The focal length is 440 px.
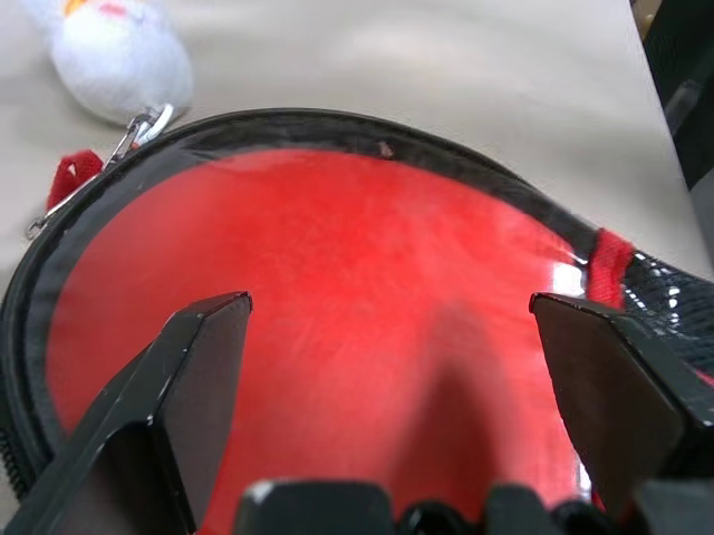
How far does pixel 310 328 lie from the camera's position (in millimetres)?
124

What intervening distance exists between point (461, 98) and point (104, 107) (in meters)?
0.171

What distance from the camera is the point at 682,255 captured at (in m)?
0.184

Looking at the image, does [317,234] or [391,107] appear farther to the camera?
[391,107]

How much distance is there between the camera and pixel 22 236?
0.125 metres

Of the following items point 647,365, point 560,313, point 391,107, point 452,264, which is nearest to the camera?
point 647,365

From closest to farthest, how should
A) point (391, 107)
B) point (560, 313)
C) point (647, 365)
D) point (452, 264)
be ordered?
point (647, 365) → point (560, 313) → point (452, 264) → point (391, 107)

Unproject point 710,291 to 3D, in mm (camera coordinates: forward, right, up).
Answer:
(140, 114, -7)

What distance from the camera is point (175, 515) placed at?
0.065m

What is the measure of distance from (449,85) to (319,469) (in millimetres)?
215

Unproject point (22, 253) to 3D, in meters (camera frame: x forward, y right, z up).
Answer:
(0.119, -0.092, 0.004)

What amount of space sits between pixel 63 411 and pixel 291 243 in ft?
0.254

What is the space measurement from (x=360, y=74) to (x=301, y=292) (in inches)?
5.84

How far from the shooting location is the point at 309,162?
0.557 ft

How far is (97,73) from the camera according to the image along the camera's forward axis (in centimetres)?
17.2

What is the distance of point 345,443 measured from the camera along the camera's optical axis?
103 millimetres

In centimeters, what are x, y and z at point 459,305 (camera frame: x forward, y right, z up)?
(13.7, 3.2, -1.1)

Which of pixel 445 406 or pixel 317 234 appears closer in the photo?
pixel 445 406

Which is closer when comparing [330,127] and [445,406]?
[445,406]

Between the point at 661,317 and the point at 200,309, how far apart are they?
14.6 cm

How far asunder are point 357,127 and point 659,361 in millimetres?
140

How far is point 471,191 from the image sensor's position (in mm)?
166

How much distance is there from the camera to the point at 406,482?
98 mm
